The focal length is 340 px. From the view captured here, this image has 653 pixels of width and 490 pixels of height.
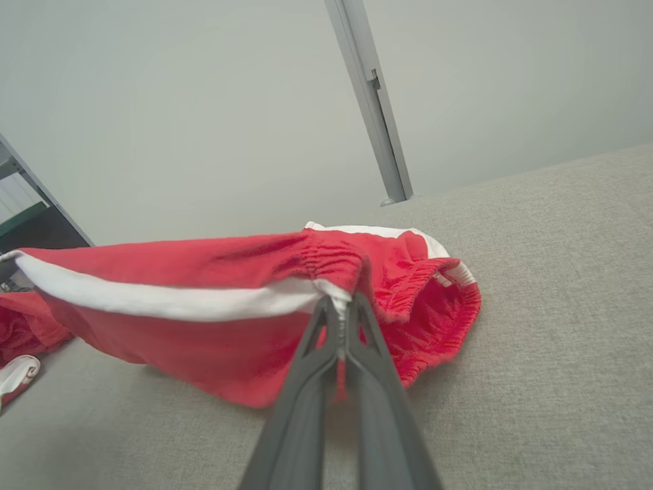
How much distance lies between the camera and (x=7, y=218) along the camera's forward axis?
1.808 meters

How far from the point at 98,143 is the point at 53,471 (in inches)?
33.64

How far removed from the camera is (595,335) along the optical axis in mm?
187

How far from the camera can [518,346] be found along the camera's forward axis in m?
0.200

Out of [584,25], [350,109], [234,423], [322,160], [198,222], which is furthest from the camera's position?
[198,222]

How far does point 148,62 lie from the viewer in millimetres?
752

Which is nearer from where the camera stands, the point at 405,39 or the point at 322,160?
the point at 405,39

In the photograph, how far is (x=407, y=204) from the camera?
43.8 centimetres

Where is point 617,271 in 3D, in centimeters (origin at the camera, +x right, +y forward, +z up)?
(19.7, 21.7, -1.8)

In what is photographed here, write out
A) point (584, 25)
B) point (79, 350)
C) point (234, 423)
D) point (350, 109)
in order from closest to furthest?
1. point (234, 423)
2. point (79, 350)
3. point (584, 25)
4. point (350, 109)

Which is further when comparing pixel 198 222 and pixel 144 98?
pixel 198 222

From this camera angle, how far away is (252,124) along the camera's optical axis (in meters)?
0.773

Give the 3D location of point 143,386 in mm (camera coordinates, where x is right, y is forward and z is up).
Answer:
(-176, 313, -135)

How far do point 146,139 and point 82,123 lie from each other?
0.581 ft

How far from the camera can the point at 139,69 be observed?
766 mm

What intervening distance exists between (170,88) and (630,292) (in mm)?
871

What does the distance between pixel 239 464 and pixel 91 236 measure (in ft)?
3.803

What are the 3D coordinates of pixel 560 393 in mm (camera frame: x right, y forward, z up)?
(126, 169, -80)

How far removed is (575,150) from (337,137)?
1.512 ft

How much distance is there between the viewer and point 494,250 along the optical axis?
0.927ft

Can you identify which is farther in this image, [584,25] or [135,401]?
[584,25]

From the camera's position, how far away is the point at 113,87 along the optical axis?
0.804 m

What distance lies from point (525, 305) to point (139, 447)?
0.312 meters
